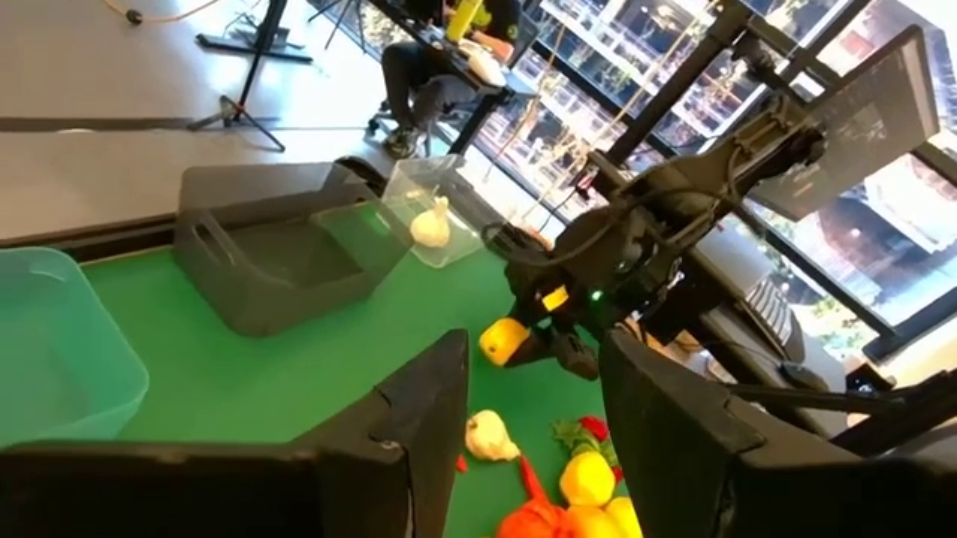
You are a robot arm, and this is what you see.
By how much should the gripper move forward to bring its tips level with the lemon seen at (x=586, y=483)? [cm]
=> Around 27.3 cm
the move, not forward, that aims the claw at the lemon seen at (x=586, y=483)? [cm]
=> Right by 8.9 cm, down by 29.4 cm
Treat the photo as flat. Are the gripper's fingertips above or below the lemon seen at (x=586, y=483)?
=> Above
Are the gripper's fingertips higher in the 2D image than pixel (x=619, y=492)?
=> Yes
